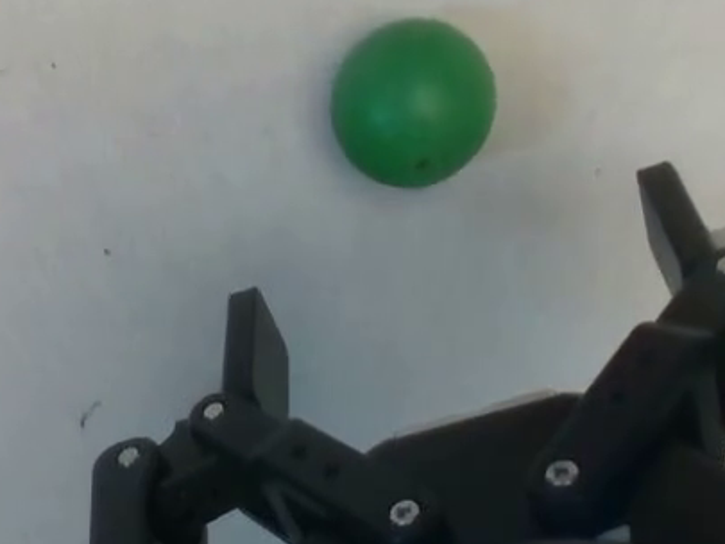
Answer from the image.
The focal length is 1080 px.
Check whether the green ball measures more than 6cm from side to side. Write 1 for yes and 0 for no.
=> 0
